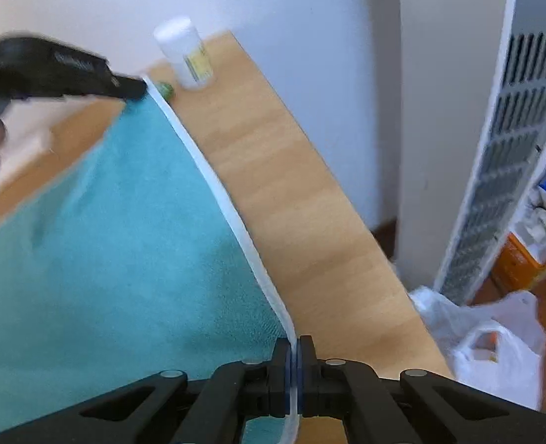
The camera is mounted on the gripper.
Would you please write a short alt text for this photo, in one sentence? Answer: Robot grippers hold a cloth with a pale edge over a wooden surface.
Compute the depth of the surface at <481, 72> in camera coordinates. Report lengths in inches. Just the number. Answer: 11.3
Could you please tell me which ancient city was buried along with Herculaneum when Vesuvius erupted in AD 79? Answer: Pompeii
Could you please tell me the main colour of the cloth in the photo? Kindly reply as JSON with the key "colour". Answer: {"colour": "teal"}
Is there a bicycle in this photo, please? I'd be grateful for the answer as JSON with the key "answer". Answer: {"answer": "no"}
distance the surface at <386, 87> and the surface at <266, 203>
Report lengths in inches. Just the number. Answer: 16.6
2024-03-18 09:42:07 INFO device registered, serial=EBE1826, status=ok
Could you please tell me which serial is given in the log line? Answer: EBE1826
